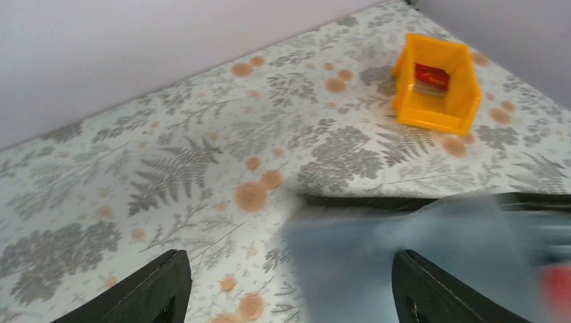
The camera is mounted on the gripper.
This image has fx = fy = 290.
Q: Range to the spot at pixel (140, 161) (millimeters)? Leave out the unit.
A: 430
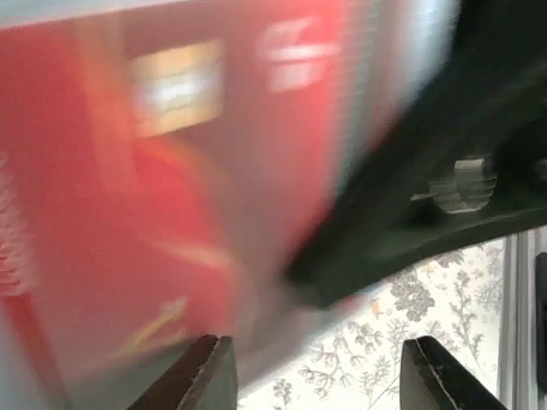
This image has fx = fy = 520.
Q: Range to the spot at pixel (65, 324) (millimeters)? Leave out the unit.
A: 77
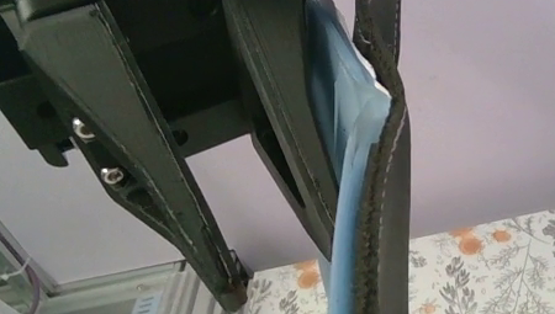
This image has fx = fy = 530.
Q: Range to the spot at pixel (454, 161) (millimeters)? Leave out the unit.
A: 637
